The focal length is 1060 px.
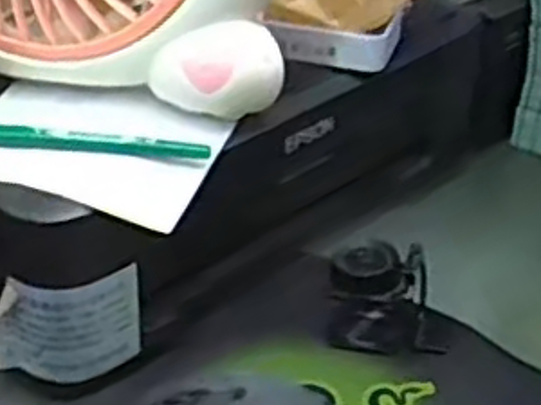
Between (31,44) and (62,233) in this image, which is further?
(31,44)

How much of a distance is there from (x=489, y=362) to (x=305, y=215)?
19.8 cm

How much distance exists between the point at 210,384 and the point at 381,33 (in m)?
0.24

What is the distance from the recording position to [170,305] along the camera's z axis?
0.61 metres

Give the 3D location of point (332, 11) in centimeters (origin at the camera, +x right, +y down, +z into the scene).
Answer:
(4.0, -12.2, 68.2)

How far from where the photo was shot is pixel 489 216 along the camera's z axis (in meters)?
0.97

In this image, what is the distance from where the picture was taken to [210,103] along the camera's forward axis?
564 mm

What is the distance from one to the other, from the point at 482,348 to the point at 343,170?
0.19 m

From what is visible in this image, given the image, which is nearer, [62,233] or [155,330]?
[62,233]

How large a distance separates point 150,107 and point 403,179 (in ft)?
0.77

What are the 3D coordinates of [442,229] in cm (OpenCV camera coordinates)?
(16.8, 2.6, 103.2)

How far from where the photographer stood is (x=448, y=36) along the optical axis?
0.72m

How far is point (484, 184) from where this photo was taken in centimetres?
96.0

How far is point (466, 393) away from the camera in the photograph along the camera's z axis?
57.3 cm

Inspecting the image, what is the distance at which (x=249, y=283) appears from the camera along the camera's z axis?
0.61 m

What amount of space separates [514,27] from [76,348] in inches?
17.02

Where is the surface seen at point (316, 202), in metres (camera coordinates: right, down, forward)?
(0.032, 0.000, 0.746)

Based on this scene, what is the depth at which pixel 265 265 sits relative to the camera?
2.030ft

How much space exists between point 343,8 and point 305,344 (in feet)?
0.72

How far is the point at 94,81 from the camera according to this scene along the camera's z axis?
0.59 meters
